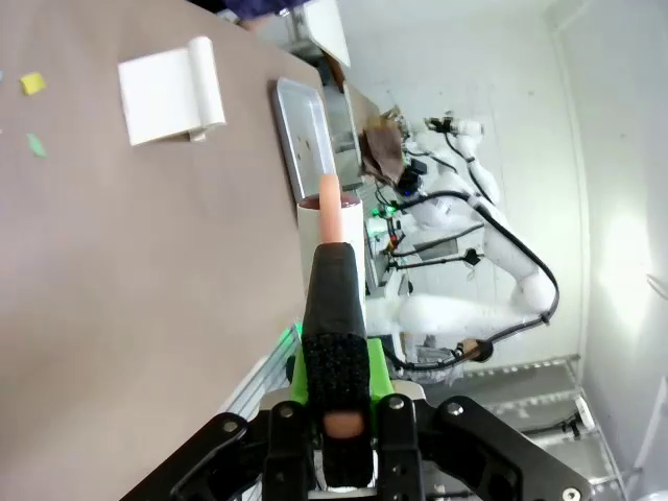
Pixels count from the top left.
<question>Assess if pixel (493, 84) is at a larger distance from the camera than pixel (121, 320). Yes or no?</question>
<answer>yes</answer>
<question>Work out which of pixel (222, 138) and pixel (167, 395) is closer to the camera.</question>
<answer>Should be pixel (167, 395).</answer>
<question>Estimate depth: pixel (103, 184).</question>
<answer>Estimated at 0.33 meters.</answer>
<question>camera to pixel (621, 342) distance pls</question>
<answer>It's 2.70 meters away.</answer>
<question>Where along the depth axis is pixel (637, 449), counting from the camera?</question>
<answer>Maybe 2.16 meters.</answer>
<question>What's the spatial distance between pixel (493, 84) and pixel (222, 138)?</question>
<answer>It's about 3.82 meters.</answer>
